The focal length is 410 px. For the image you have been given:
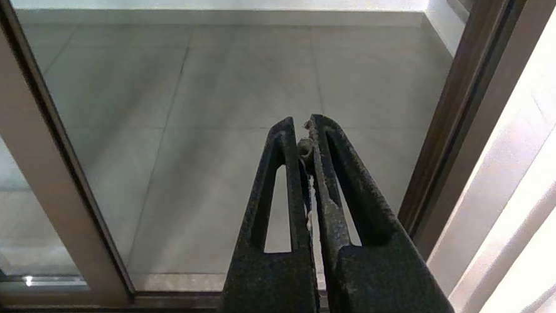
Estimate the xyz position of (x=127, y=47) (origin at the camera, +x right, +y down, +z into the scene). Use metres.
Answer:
(-0.636, -0.461, 1.678)

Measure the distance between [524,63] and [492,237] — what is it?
313 mm

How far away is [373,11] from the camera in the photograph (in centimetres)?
182.5

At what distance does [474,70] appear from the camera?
587 millimetres

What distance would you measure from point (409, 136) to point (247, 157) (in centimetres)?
53.6

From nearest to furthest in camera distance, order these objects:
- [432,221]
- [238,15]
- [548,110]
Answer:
[548,110] < [432,221] < [238,15]

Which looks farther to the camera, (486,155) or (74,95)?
(74,95)

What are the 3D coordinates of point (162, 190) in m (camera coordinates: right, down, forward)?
(-0.347, 0.104, 1.222)

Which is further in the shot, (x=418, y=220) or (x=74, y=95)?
(x=74, y=95)

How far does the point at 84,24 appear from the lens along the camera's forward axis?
178.9 cm

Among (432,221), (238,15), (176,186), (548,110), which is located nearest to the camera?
(548,110)

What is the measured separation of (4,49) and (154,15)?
1418 millimetres

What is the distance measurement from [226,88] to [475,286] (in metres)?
1.05

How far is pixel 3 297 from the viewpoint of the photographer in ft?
3.40

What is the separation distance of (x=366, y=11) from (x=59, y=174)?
1545mm

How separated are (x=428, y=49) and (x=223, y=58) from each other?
2.779 feet

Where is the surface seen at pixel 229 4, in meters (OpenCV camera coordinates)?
(-0.236, -0.741, 1.939)

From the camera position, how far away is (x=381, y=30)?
1735mm

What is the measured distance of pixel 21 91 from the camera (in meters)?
0.56

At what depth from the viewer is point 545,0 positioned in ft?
1.47

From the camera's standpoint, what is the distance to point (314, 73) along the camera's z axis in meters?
1.56

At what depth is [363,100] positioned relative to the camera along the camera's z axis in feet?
4.77
